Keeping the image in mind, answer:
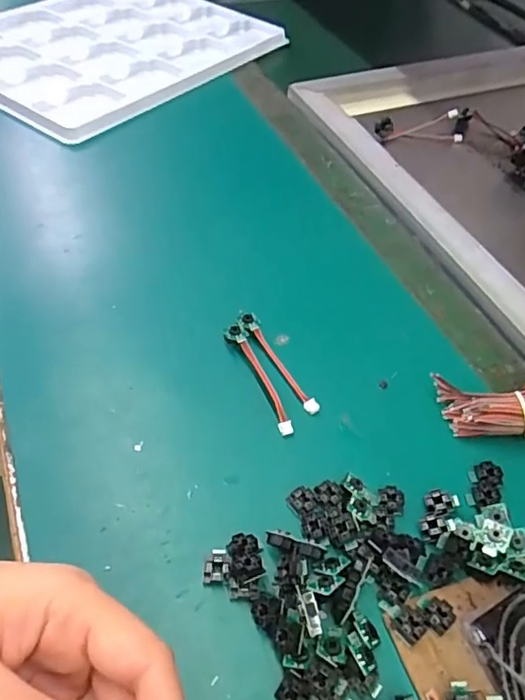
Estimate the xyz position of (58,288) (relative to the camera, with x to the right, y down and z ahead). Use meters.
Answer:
(-0.154, -0.046, 0.413)

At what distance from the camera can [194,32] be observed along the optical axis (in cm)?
73.6

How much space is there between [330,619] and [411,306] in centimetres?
24.9

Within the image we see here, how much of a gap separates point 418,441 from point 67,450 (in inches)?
8.46

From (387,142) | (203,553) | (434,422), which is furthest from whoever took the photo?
(387,142)

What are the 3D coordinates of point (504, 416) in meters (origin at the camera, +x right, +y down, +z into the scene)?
(0.149, 0.041, 0.332)

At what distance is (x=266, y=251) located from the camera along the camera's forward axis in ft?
1.372

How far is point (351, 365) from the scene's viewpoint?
1.249 ft

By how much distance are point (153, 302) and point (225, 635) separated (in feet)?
0.753

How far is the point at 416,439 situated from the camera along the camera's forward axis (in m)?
0.341

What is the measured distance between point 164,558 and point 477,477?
18.9 centimetres

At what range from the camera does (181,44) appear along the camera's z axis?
0.712 m

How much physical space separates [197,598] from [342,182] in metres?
0.408

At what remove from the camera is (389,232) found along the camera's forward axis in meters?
0.491

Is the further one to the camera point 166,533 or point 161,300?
point 161,300

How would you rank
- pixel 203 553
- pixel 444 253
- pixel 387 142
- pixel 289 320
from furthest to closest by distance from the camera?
pixel 387 142 > pixel 444 253 > pixel 289 320 > pixel 203 553

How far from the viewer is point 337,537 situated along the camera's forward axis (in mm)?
284

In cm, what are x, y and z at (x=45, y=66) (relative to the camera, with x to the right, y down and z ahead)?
(-24.5, -31.9, 63.0)

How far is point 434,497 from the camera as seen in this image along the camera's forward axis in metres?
0.308

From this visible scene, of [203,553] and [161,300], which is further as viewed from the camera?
[161,300]

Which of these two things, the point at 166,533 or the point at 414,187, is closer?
the point at 166,533

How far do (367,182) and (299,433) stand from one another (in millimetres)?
297

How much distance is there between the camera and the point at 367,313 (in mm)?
410
